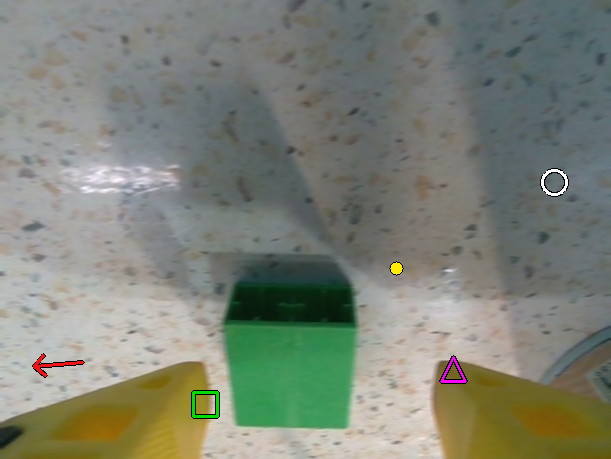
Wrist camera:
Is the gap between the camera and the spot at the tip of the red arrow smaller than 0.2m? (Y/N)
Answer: Y.
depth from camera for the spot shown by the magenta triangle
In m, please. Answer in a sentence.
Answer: The estimated depth of the spot shown by the magenta triangle from the camera is 0.084m.
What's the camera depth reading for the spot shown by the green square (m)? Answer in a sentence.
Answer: The spot shown by the green square sits 0.090m from the camera.
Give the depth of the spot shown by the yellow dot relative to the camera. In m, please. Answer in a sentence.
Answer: The scene depth at the spot shown by the yellow dot is 0.105m.
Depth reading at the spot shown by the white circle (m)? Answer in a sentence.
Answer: The camera sees the spot shown by the white circle at a depth of 0.092m.
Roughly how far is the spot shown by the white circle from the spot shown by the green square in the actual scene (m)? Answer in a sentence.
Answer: distance from the spot shown by the white circle to the spot shown by the green square is roughly 0.092m
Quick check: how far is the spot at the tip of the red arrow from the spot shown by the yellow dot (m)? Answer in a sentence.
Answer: Taking depth into account, the spot at the tip of the red arrow and the spot shown by the yellow dot are 0.113m apart.
